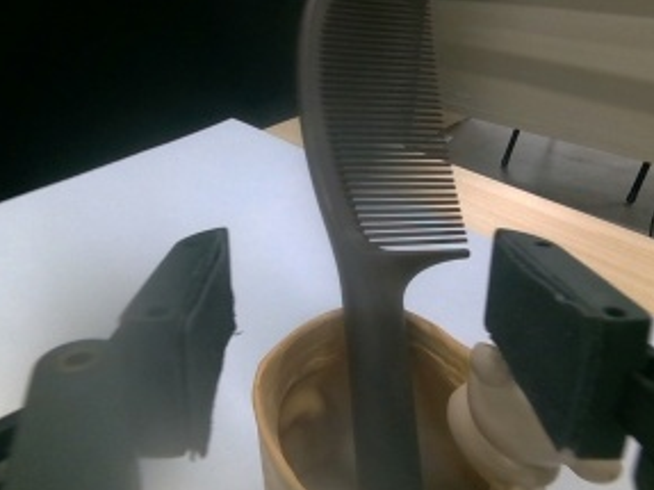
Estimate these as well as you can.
(1) What is the distance between the camera and the comb @ column 379, row 190 in inches? Number only.
Solution: 6.3
(2) Tell me how far into the scene the cup @ column 313, row 406 sits, measured from the camera. [inches] Number only.
Solution: 6.4
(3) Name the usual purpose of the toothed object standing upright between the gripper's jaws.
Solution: Tidying or styling hair
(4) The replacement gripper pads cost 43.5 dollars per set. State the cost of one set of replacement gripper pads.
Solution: One set of replacement gripper pads costs 43.5 dollars.
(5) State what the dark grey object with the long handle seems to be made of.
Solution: It seems to be made of plastic.
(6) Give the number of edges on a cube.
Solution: 12 edges
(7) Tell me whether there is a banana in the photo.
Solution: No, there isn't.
